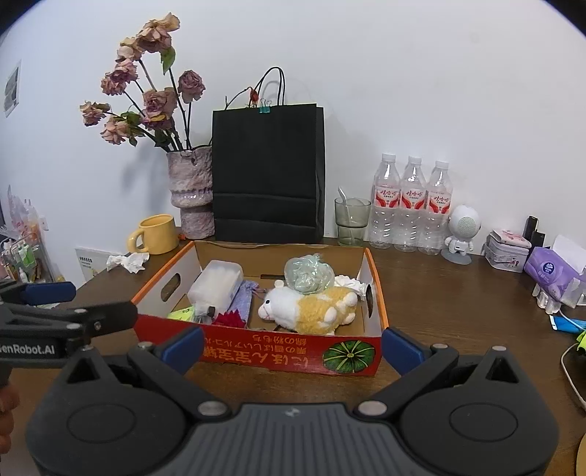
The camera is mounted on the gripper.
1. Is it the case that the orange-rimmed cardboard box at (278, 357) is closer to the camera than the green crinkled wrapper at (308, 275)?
Yes.
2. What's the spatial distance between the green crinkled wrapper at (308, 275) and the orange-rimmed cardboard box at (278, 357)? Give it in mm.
133mm.
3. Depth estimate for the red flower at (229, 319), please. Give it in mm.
333mm.
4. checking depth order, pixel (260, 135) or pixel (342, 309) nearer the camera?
Pixel (342, 309).
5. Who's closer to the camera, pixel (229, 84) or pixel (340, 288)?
Pixel (340, 288).
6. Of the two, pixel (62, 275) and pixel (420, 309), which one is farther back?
Pixel (62, 275).
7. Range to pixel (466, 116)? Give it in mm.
475mm.
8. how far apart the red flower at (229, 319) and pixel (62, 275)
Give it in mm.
1658mm.
